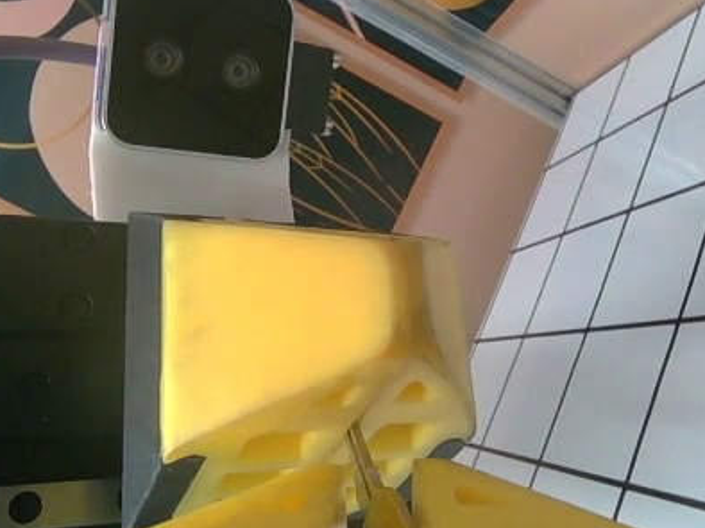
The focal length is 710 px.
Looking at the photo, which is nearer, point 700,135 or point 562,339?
point 700,135

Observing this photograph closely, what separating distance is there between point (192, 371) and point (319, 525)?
0.03 metres

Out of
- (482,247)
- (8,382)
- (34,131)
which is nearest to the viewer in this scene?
(8,382)

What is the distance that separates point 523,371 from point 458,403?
49.4cm

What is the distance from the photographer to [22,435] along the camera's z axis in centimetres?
14.0

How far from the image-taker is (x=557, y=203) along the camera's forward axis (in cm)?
67.4

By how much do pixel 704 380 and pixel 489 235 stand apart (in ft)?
1.45

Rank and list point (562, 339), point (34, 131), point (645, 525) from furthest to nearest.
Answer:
point (34, 131)
point (562, 339)
point (645, 525)

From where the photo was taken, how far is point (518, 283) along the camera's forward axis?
26.44 inches

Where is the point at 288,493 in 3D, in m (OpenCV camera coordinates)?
(-0.007, 0.026, 0.082)

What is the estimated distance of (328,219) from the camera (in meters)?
0.78

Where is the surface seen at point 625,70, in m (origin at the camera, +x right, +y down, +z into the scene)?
(0.263, -0.186, 0.667)

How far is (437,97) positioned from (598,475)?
518 mm

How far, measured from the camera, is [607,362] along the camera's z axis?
0.46m

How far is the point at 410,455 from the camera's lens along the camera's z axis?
114mm

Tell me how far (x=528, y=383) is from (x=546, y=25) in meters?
0.40

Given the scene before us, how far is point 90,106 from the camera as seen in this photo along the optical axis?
0.74 metres

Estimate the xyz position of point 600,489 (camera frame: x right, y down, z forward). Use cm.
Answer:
(14.3, 13.0, 40.8)

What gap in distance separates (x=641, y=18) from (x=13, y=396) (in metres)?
0.68

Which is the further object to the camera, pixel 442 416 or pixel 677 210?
pixel 677 210

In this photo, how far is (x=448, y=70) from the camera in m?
0.83

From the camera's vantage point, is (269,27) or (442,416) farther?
(269,27)

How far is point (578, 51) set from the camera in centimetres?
75.4
